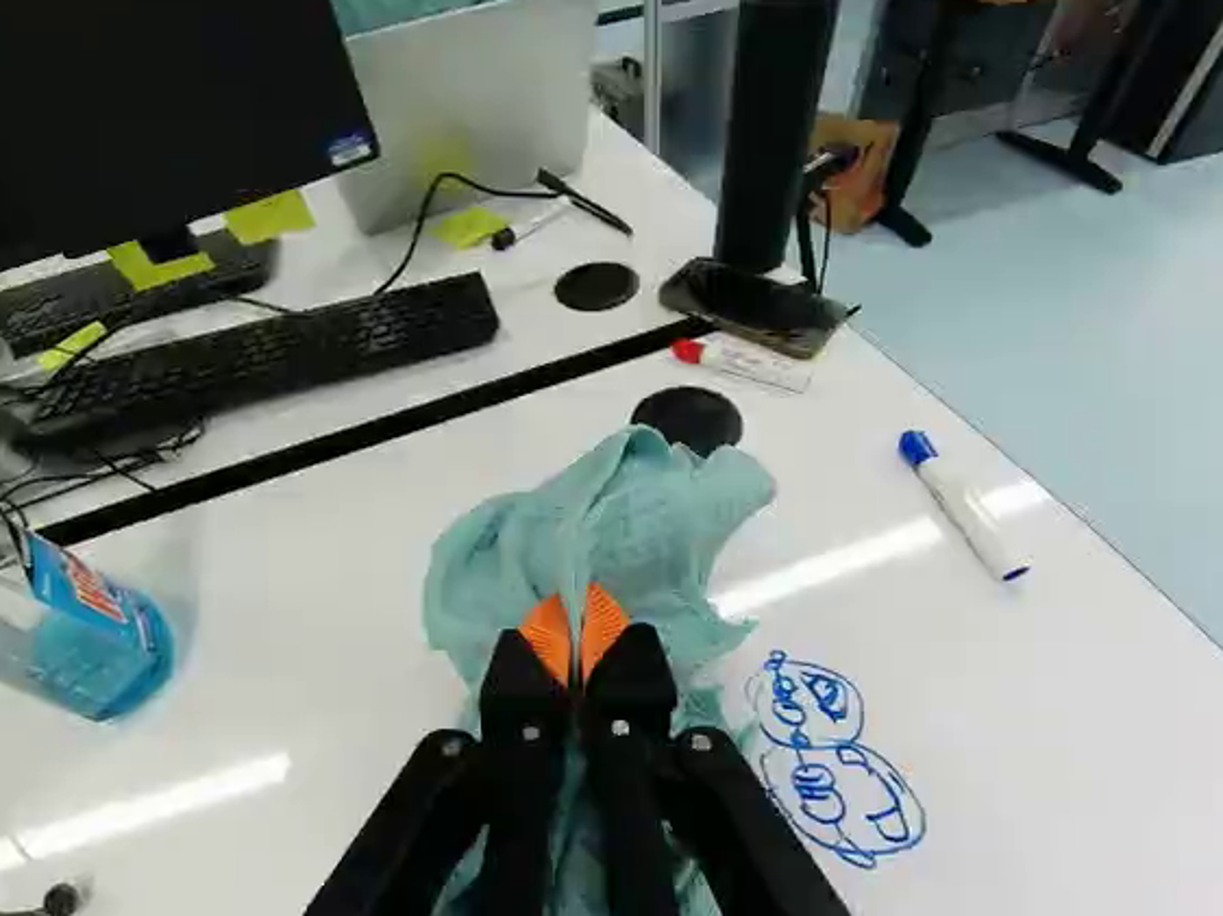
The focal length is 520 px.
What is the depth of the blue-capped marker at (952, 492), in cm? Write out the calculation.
True size ≈ 12.1 cm
Edges: (906, 431), (1016, 577)
Size in the image = √((1016 − 906)² + (577 − 431)²) = 183 px
Distance from the camera = focal length × true size / size in the image = 520 × 12.1 / 183 = 34.4 cm
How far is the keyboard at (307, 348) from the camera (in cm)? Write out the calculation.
True size ≈ 42.8 cm
Edges: (32, 418), (490, 303)
Size in the image = √((490 − 32)² + (418 − 303)²) = 472 px
Distance from the camera = focal length × true size / size in the image = 520 × 42.8 / 472 = 47.2 cm
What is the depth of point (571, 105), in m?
0.611
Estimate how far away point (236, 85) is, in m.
0.381
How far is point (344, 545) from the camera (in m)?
0.390
